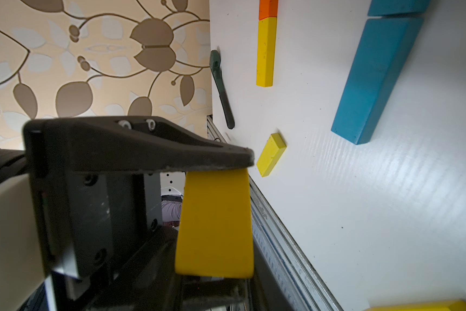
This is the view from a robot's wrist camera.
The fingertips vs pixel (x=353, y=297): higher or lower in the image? In the image, the fingertips appear higher than pixel (x=353, y=297).
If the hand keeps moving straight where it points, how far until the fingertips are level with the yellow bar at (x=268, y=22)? 226 millimetres more.
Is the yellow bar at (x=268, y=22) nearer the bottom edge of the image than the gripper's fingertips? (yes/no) No.
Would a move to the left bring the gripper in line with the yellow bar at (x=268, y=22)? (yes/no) no
